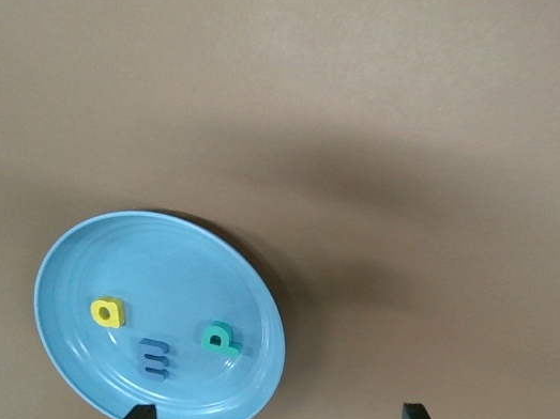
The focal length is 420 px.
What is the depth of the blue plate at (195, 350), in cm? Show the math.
True size ~ 19.4 cm
Edges: (37, 281), (283, 365)
Apparent size = sqrt((283 - 37)**2 + (365 - 281)**2) = 260 px
Distance from the camera = focal length * true size / apparent size = 420 * 19.4 / 260 = 31.3 cm
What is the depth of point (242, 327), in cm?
32.1
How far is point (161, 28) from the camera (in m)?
0.257
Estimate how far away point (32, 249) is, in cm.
32.7
